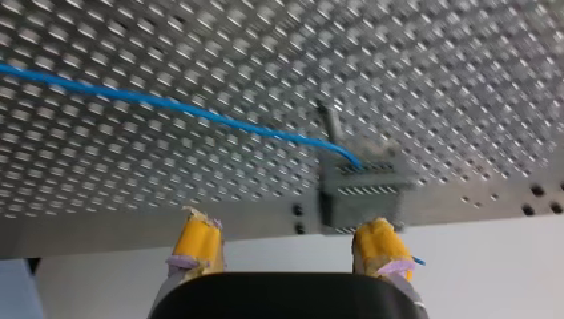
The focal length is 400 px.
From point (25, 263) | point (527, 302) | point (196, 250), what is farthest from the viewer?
point (527, 302)

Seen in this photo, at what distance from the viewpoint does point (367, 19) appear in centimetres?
27.5

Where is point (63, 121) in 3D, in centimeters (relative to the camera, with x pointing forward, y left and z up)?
(31.9, 17.5, 3.9)

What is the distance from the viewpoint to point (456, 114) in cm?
33.3

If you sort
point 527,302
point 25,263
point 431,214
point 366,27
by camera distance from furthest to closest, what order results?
point 527,302 → point 25,263 → point 431,214 → point 366,27

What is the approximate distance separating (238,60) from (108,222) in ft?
0.741

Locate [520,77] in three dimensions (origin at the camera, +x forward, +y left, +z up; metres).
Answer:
(0.312, -0.184, 0.072)

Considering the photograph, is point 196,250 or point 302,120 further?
point 302,120

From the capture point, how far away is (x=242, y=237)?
0.430m

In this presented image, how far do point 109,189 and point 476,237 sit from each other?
86.6 cm

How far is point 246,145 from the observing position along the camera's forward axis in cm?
34.7

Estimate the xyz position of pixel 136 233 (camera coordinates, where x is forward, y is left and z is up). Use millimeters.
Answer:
(417, 153, -65)

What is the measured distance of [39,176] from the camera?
35.7 cm

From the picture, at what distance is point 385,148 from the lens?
35.4 centimetres

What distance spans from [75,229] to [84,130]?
5.23 inches

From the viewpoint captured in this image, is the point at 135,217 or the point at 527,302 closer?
the point at 135,217

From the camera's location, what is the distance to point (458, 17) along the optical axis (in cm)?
27.7

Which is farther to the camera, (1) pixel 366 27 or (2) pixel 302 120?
(2) pixel 302 120

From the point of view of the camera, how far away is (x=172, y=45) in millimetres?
280

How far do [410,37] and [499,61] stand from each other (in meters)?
0.075

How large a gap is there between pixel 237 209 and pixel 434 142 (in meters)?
0.195

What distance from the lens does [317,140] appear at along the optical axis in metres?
0.338

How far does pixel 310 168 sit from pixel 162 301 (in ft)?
0.948
